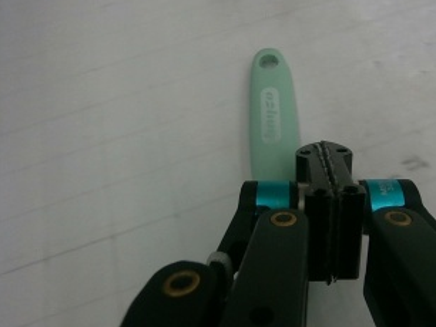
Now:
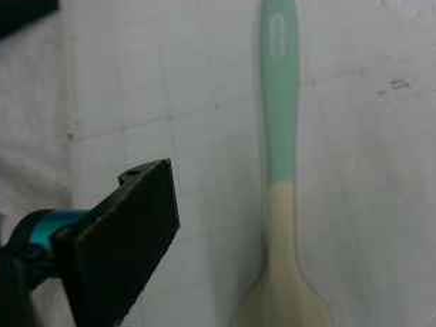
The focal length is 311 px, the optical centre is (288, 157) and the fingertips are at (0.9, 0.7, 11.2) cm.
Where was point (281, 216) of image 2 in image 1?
out of view
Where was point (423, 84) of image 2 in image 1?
out of view
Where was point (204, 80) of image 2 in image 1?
[159, 180]
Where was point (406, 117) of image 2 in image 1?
[433, 208]
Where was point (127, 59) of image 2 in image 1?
[59, 160]
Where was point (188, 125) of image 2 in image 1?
[138, 246]
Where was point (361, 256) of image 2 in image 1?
out of view
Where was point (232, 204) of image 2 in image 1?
out of view
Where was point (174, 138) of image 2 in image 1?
[118, 265]
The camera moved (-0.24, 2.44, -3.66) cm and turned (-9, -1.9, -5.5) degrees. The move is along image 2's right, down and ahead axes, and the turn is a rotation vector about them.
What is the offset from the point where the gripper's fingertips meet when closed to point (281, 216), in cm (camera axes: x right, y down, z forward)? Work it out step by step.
In image 1: out of view, so can't triangulate
Depth by eye ~ 13.4 cm
Right of the camera = (x - centre x) * depth / focal length = (281 - 288) * 13.4 / 311 = -0.3 cm
Down from the camera = (y - centre y) * depth / focal length = (216 - 157) * 13.4 / 311 = 2.5 cm
From the fingertips = (right, down, depth) - fingertips = (-0.3, 2.5, 13.4) - (0.9, 0.7, 11.2) = (-1.2, 1.8, 2.2) cm
Between the fingers? no
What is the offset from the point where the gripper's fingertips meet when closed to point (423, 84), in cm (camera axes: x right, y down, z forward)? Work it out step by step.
In image 1: out of view, so can't triangulate
Depth by eye ~ 14.7 cm
Right of the camera = (x - centre x) * depth / focal length = (423 - 288) * 14.7 / 311 = 6.4 cm
Down from the camera = (y - centre y) * depth / focal length = (84 - 157) * 14.7 / 311 = -3.5 cm
From the fingertips = (right, down, depth) - fingertips = (6.4, -3.5, 14.7) - (0.9, 0.7, 11.2) = (5.5, -4.2, 3.5) cm
Between the fingers? no
